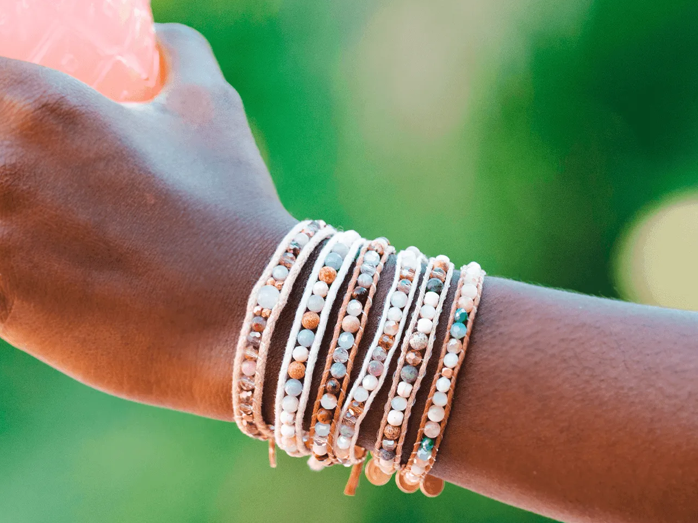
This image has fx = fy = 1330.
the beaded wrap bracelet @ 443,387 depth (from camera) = 12.1 inches
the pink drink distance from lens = 14.0 inches
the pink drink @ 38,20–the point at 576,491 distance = 7.2 inches
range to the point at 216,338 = 12.4 inches
